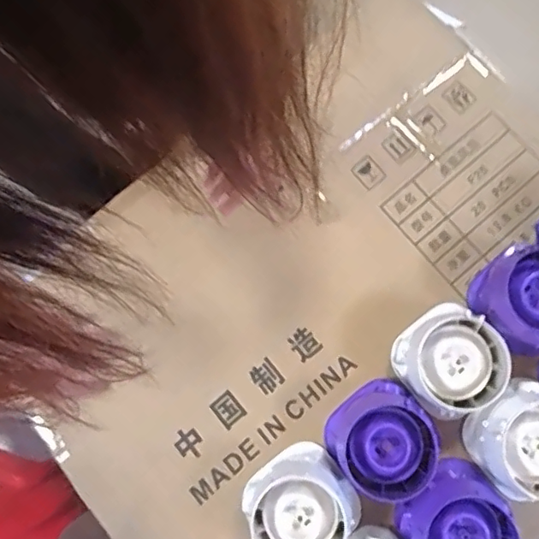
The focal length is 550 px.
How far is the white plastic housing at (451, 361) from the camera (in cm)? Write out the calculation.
Opposite edges: (415, 320), (489, 404)
Actual span ≈ 14.9 cm
Apparent span = √((489 − 415)² + (404 − 320)²) = 112 px
Depth = focal length × actual span ÷ apparent span = 550 × 14.9 ÷ 112 = 73.2 cm
